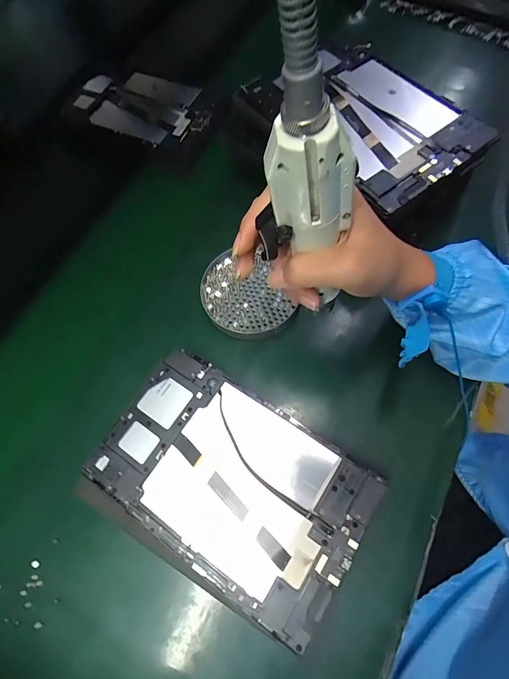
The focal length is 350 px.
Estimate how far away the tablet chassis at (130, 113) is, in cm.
54.0
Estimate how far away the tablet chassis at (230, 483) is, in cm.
32.5
